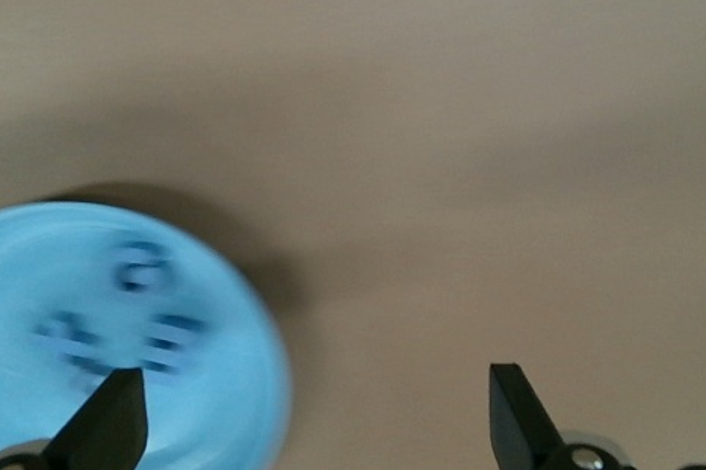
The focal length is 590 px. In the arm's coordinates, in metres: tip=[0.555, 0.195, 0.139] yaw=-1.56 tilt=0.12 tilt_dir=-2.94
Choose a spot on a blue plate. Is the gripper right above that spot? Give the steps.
Blue plate: at (8, 319)
Spot straight below the gripper: (325, 213)
Offset right in the picture ≈ -0.164 m
Offset up in the picture ≈ -0.050 m
Picture right, in the arm's axes = (cos(yaw), sin(yaw)) = (cos(-1.56), sin(-1.56)) = (0.011, -1.000)
Picture up, in the arm's axes = (-sin(yaw), cos(yaw)) = (1.000, 0.011)
Move = offset right × picture right + offset up × picture up = -0.164 × (0.011, -1.000) + (-0.050) × (1.000, 0.011) = (-0.052, 0.163) m
New position = tip + move = (0.555, 0.195) + (-0.052, 0.163) = (0.503, 0.358) m
Length of the move = √((-0.052)² + 0.163²) = 0.171 m
Lined up (within 0.02 m)? 0.171 ≥ 0.02, so no
